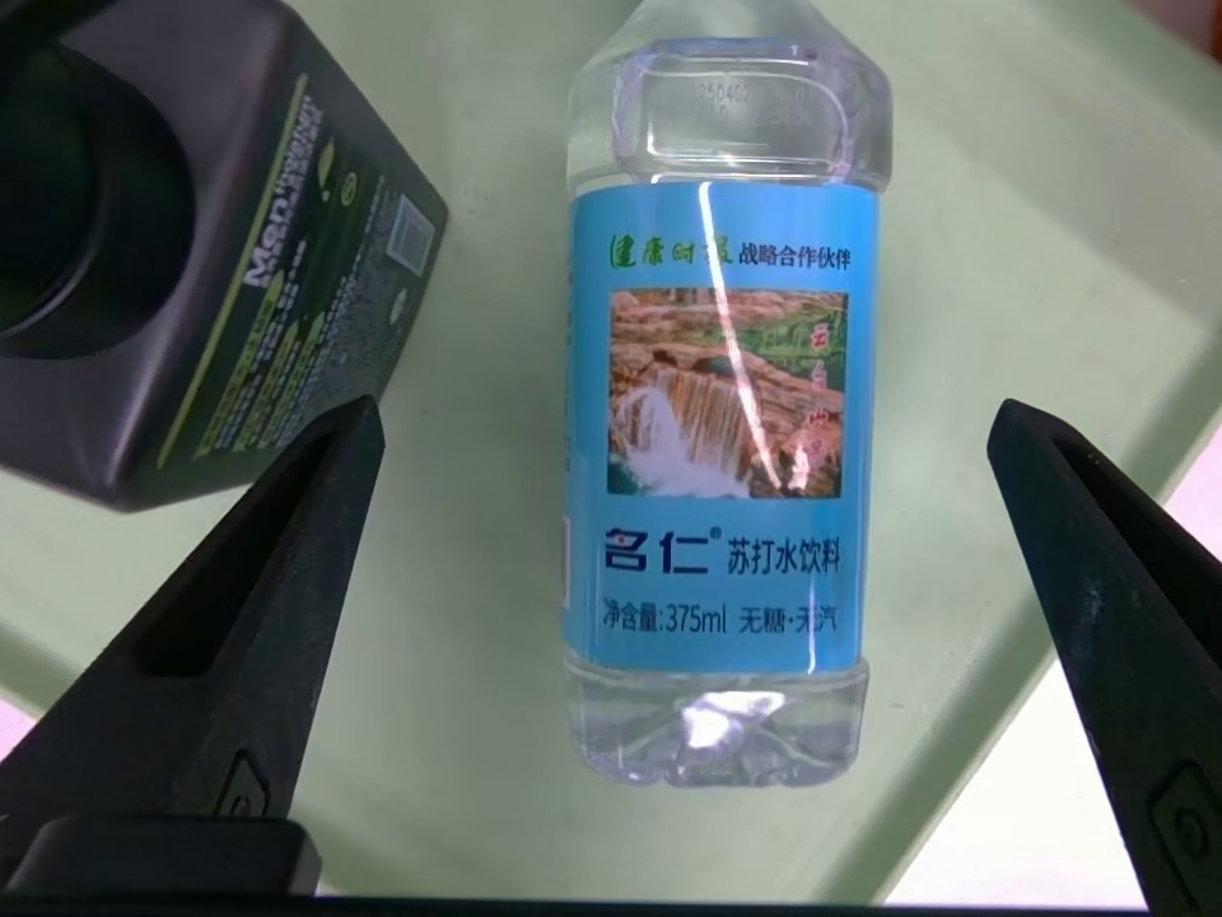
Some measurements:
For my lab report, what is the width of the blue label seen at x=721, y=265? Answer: Best guess: 0.05 m.
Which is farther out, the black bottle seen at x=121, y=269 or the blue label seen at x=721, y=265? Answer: Farther: the blue label
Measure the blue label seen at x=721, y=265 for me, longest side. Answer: Probably 0.08 m.
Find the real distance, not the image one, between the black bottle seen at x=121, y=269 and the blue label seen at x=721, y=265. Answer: They're about 0.09 m apart.
